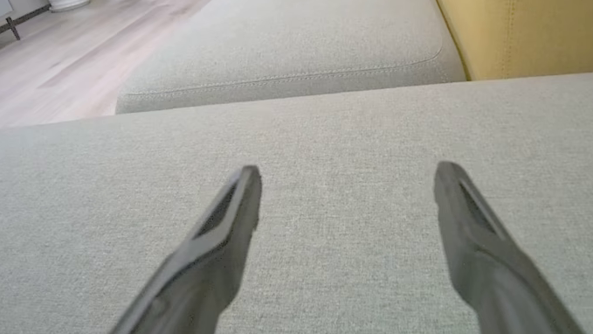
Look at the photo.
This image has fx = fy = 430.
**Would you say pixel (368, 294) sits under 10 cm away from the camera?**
no

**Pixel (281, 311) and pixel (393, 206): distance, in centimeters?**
10.0

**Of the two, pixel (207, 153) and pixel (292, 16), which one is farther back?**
pixel (292, 16)

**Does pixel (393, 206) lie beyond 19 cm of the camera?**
yes

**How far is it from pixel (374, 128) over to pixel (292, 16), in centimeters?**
45.5

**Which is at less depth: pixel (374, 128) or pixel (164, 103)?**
pixel (374, 128)

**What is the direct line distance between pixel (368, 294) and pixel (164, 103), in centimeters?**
53.7

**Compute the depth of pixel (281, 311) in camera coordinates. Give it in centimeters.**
24.1

